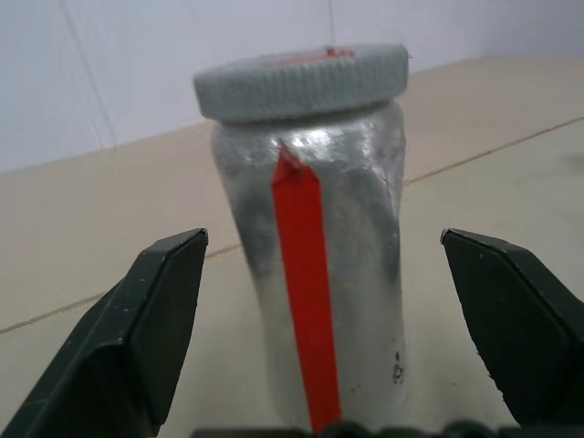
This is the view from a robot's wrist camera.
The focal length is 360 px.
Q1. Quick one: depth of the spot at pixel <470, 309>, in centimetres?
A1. Around 8.7 cm

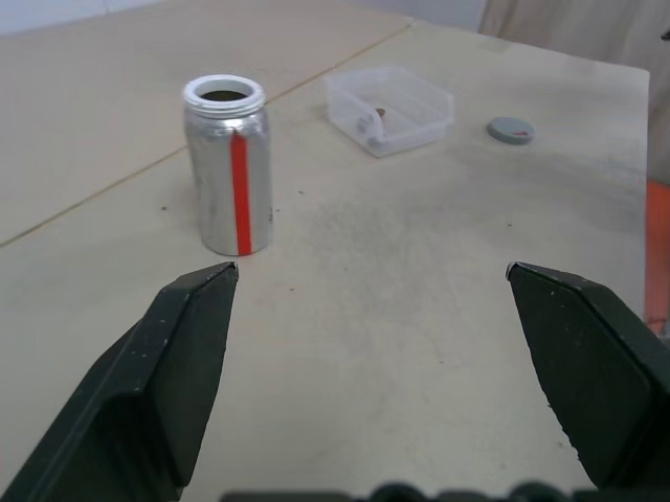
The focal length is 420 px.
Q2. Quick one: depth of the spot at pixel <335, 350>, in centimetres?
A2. Around 24.2 cm

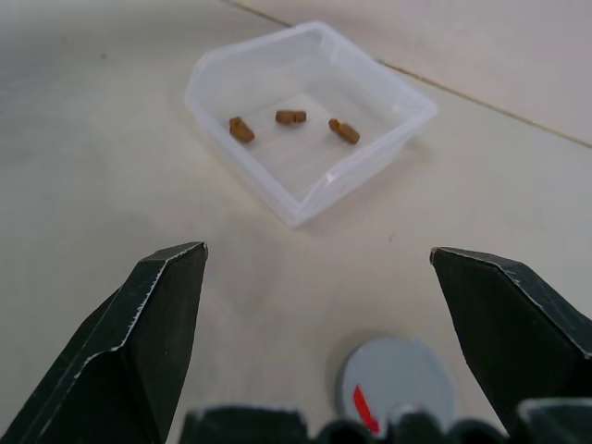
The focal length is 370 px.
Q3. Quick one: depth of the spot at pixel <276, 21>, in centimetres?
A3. Around 33.2 cm

